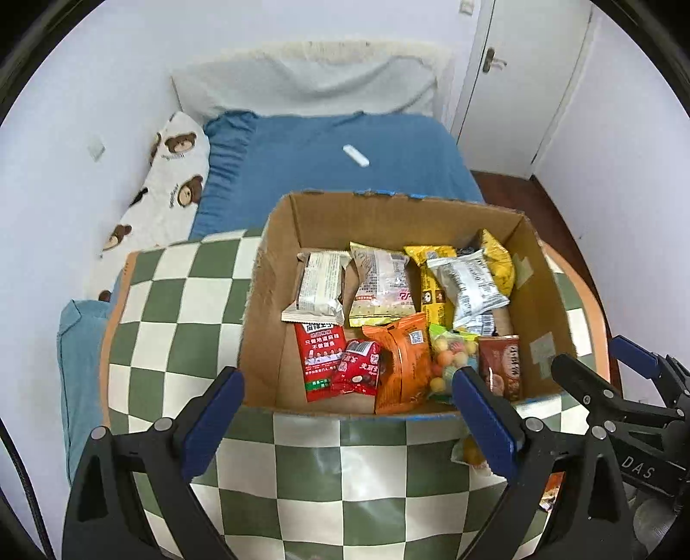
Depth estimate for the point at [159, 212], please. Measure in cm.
about 81.3 cm

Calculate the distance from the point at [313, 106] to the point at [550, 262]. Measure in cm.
about 135.8 cm

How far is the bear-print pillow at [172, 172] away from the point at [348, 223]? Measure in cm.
about 99.4 cm

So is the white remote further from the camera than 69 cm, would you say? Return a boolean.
true

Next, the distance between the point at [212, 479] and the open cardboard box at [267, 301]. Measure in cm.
about 24.0 cm

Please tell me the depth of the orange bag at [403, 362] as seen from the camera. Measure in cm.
about 26.6 cm

